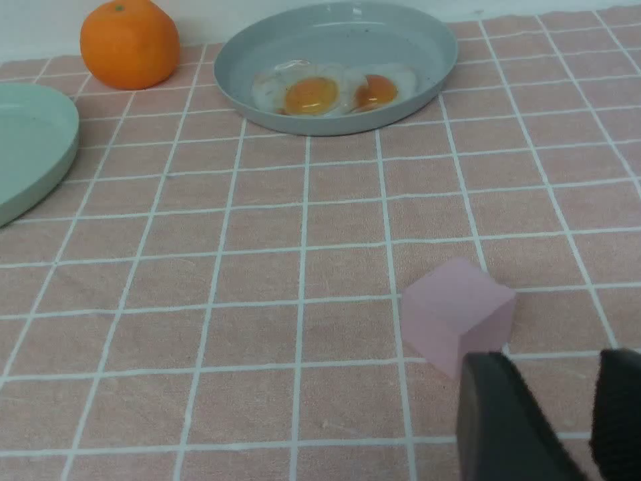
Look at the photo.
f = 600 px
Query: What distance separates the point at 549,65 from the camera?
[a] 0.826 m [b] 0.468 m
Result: [b]
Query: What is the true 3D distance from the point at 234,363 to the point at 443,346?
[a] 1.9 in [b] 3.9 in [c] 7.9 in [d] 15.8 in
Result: [b]
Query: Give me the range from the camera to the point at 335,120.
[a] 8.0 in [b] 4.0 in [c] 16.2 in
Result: [c]
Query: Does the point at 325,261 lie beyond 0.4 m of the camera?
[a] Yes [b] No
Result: [b]
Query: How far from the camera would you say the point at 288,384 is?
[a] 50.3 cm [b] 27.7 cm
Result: [b]
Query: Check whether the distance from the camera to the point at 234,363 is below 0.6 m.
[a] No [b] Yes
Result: [b]
